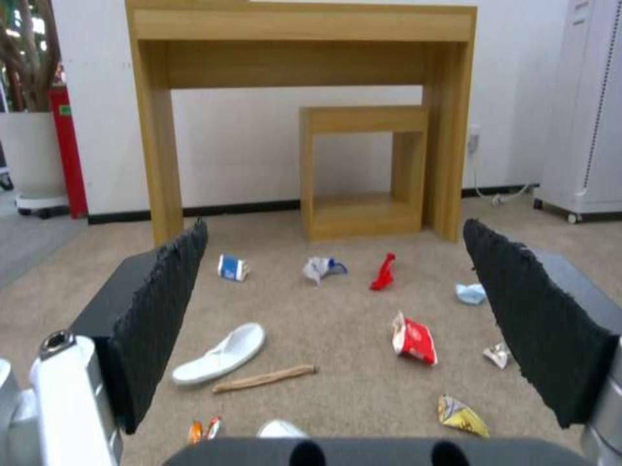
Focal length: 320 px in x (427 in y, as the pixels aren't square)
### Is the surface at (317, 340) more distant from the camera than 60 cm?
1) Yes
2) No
1) Yes

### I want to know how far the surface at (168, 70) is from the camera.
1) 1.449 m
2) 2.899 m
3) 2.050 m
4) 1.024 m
1) 1.449 m

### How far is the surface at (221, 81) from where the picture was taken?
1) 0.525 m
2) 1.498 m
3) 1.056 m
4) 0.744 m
2) 1.498 m

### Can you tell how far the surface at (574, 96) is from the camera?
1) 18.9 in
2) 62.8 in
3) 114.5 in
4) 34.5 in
2) 62.8 in

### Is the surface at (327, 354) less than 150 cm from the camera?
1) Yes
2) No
1) Yes

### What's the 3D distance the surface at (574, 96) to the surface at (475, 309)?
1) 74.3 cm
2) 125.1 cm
2) 125.1 cm

